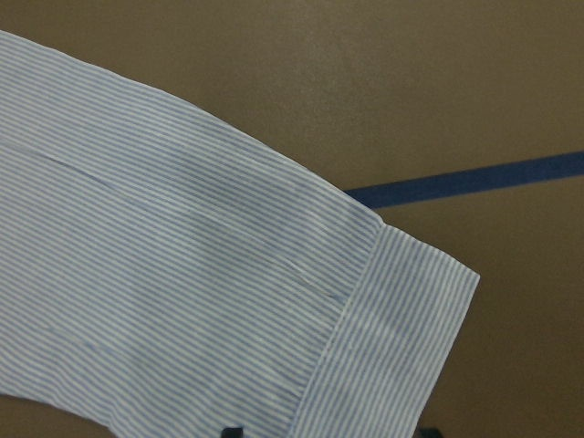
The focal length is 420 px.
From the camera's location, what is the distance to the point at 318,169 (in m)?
0.186

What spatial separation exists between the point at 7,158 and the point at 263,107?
128mm

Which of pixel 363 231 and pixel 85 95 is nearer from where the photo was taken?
pixel 363 231

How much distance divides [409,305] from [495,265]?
38 millimetres

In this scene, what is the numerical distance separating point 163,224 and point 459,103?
5.53 inches

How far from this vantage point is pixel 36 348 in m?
0.184

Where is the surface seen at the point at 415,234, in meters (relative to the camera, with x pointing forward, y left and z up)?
(0.175, -0.051, -0.007)

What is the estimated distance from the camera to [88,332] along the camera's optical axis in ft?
0.601

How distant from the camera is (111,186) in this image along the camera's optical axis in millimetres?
196

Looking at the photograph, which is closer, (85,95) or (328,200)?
(328,200)

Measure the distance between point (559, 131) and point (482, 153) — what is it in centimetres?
3.3

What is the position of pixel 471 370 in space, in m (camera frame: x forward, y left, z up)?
(0.162, -0.069, -0.059)

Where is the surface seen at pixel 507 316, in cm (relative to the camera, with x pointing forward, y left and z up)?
(16.5, -8.4, -3.8)

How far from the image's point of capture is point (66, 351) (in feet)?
0.598

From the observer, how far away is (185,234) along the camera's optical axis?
0.187m

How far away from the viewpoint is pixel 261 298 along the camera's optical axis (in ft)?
0.580

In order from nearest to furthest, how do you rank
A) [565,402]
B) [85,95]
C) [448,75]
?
[565,402], [448,75], [85,95]

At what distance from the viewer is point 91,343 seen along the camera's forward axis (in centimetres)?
18.2

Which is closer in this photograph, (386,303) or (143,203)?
(386,303)

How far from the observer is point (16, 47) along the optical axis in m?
0.217

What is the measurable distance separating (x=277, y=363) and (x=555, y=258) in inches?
4.64

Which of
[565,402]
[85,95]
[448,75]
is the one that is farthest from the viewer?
[85,95]

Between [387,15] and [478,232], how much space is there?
108 millimetres
